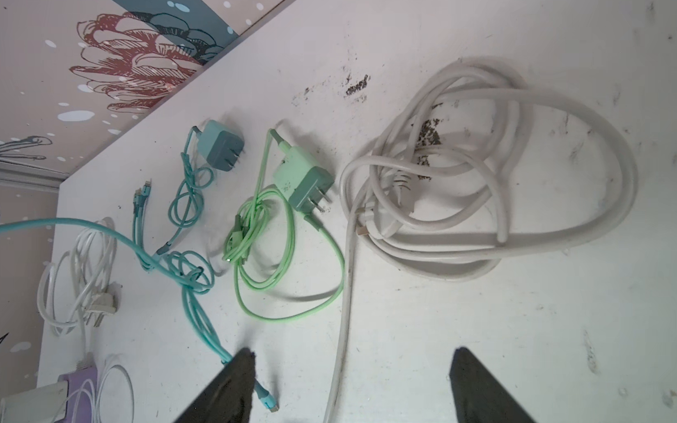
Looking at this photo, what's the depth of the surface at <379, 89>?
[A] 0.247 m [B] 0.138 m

A

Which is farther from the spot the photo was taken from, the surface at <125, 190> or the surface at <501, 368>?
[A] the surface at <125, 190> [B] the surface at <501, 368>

A

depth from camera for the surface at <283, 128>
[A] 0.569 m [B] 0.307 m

B

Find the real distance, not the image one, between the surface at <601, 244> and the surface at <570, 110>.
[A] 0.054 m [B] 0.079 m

B

